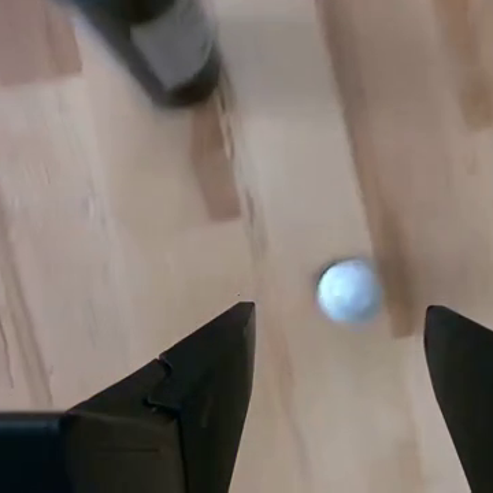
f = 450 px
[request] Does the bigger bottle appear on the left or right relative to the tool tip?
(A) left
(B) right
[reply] A
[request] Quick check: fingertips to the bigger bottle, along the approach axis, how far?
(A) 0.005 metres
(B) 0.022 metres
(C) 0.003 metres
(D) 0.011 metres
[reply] B
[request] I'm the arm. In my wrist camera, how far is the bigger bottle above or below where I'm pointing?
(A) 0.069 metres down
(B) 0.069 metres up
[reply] B
